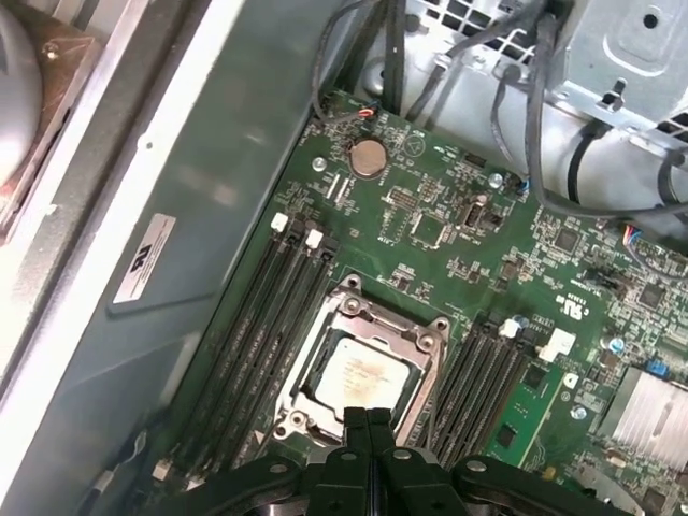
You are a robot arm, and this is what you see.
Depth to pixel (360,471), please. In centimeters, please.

Roughly 10.3 centimeters.

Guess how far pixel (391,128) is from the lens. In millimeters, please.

Roughly 242 millimeters.

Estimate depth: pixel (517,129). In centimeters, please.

Roughly 25.5 centimeters.

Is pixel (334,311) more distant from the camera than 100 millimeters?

Yes.

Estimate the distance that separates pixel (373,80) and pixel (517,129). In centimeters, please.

Roughly 9.2 centimeters.

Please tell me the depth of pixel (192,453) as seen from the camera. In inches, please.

Roughly 9.3 inches.

